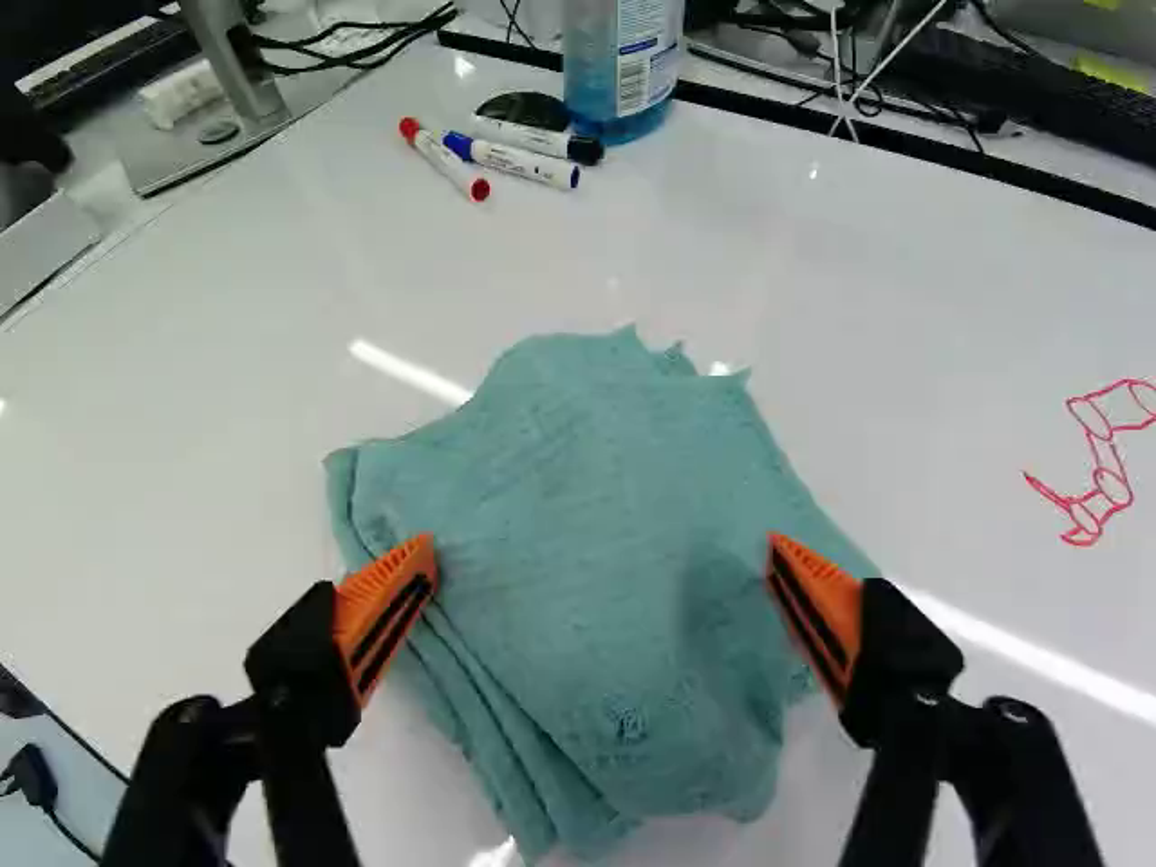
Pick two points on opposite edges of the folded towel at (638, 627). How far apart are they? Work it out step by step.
True size ≈ 19.9 cm
Endpoints: (479, 386), (760, 813)
Size in the image = sqrt((760 - 479)^2 + (813 - 386)^2) = 511 px
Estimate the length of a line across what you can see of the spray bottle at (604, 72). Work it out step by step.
True size ≈ 9.5 cm
Endpoints: (564, 72), (676, 72)
Size in the image = 676 - 564 = 112 px
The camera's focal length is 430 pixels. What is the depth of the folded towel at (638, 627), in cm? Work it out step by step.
Depth = focal length * true size / size in the image = 430 * 19.9 / 511 = 16.7 cm
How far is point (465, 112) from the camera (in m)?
0.400
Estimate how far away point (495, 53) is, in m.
0.480
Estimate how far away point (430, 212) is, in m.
0.328
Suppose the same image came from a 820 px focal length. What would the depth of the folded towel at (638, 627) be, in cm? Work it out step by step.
Depth = focal length * true size / size in the image = 820 * 19.9 / 511 = 31.9 cm
